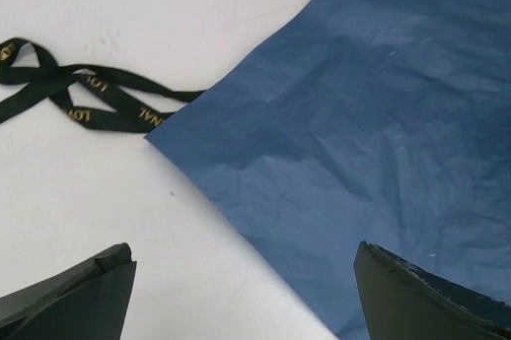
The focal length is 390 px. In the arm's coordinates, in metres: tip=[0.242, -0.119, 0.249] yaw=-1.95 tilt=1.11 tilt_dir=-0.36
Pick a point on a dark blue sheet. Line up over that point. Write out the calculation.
Dark blue sheet: pixel (395, 122)
Where the gripper would land: (256, 280)
Offset right in the picture ≈ 0.149 m
Offset up in the picture ≈ 0.165 m
Picture right, in the arm's axes = (cos(yaw), sin(yaw)) = (cos(-1.95), sin(-1.95)) = (-0.370, -0.929)
Picture up, in the arm's axes = (-sin(yaw), cos(yaw)) = (0.929, -0.370)
Move = offset right × picture right + offset up × picture up = 0.149 × (-0.370, -0.929) + 0.165 × (0.929, -0.370) = (0.098, -0.199) m
New position = tip + move = (0.242, -0.119) + (0.098, -0.199) = (0.340, -0.318) m
Distance to move = √(0.098² + (-0.199)²) = 0.222 m
Lined up before the move (within 0.02 m)? 0.222 ≥ 0.02, so no
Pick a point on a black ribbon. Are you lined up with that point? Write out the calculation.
Black ribbon: pixel (47, 81)
Where the gripper would land: (256, 280)
Offset right in the picture ≈ -0.231 m
Offset up in the picture ≈ 0.217 m
Picture right, in the arm's axes = (cos(yaw), sin(yaw)) = (cos(-1.95), sin(-1.95)) = (-0.370, -0.929)
Picture up, in the arm's axes = (-sin(yaw), cos(yaw)) = (0.929, -0.370)
Move = offset right × picture right + offset up × picture up = -0.231 × (-0.370, -0.929) + 0.217 × (0.929, -0.370) = (0.287, 0.134) m
New position = tip + move = (0.242, -0.119) + (0.287, 0.134) = (0.529, 0.015) m
Distance to move = √(0.287² + 0.134²) = 0.317 m
Lined up (within 0.02 m)? 0.317 ≥ 0.02, so no
